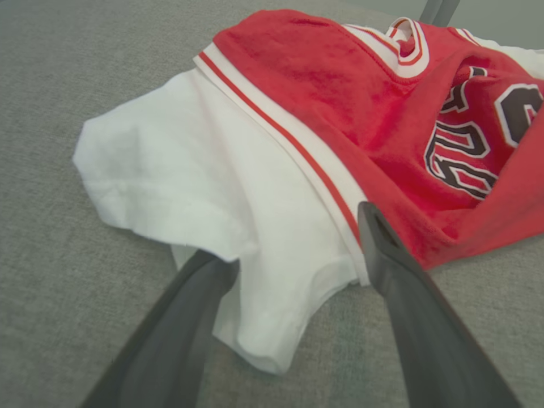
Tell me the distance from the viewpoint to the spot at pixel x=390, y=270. 0.075 meters
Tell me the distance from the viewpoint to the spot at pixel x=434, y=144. 0.146 meters
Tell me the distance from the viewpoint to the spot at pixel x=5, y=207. 0.122 meters
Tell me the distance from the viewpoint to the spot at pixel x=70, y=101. 0.157 meters
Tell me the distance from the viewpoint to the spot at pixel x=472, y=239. 0.117 meters
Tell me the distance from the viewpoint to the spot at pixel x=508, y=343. 0.107 meters
